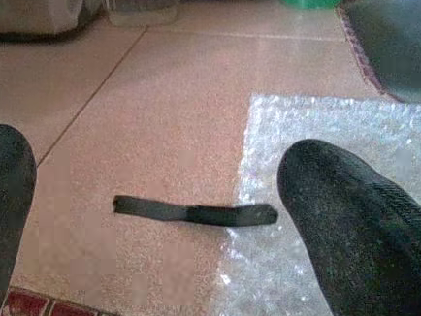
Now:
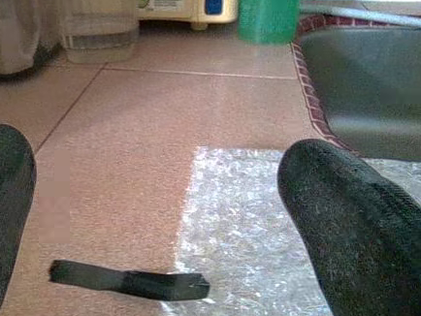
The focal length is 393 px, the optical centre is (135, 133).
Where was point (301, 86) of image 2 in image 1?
[350, 47]
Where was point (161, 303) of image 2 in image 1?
[228, 231]
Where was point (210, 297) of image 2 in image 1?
[278, 223]
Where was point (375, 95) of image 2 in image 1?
[420, 66]
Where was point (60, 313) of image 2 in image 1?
[127, 240]
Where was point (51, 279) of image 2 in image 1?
[116, 211]
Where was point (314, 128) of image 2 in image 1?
[366, 84]
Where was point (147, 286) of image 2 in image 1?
[212, 217]
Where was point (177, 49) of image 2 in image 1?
[219, 13]
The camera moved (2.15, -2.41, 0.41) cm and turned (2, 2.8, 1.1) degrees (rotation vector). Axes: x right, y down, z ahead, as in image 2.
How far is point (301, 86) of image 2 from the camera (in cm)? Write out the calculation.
Match in image 1: (350, 47)
Lens distortion: small
Without the rotation = (350, 47) rotated by (-2, -2.8, -1.1) degrees = (323, 59)
Parallax in y = 59 - 86 = -27 px
Pixels from centre = 59 - 133 = -74 px
Depth = (focal length * move down - pixels from centre * move ahead) / parallax = (393 * (-2.41) - (-74) * 0.41) / (-27) = (-947.13 - (-30.34)) / (-27) = -916.79 / (-27) = 34.0 cm
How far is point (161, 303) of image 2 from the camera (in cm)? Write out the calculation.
Match in image 1: (228, 231)
Lens distortion: small
Without the rotation = (228, 231) rotated by (-2, -2.8, -1.1) degrees = (211, 243)
Parallax in y = 243 - 303 = -60 px
Pixels from centre = 243 - 133 = 110 px
Depth = (focal length * move down - pixels from centre * move ahead) / parallax = (393 * (-2.41) - 110 * 0.41) / (-60) = (-947.13 - 45.1) / (-60) = -992.23 / (-60) = 16.5 cm
